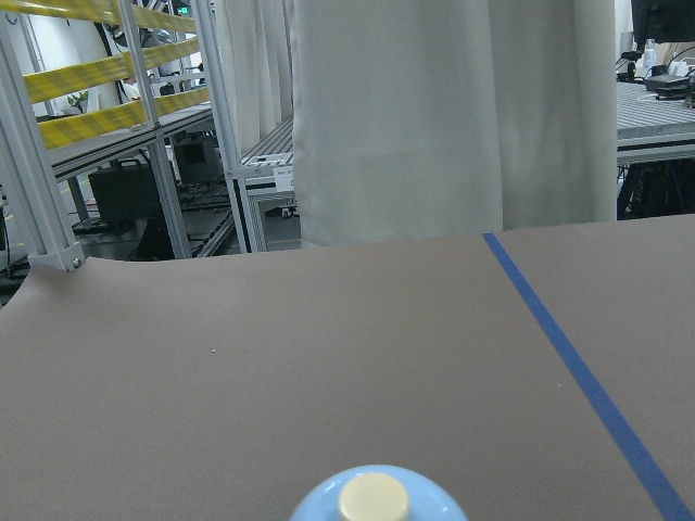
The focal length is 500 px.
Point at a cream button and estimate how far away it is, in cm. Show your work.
Position in the image: (375, 496)
Edge pixels: (339, 496), (407, 496)
Size in the image = 407 - 339 = 68 px
Physical size ≈ 2.0 cm
Depth = focal length · physical size / size in the image = 500 · 2.0 / 68 = 14.7 cm
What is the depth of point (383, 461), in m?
0.22
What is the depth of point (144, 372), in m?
0.31
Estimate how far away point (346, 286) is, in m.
0.39
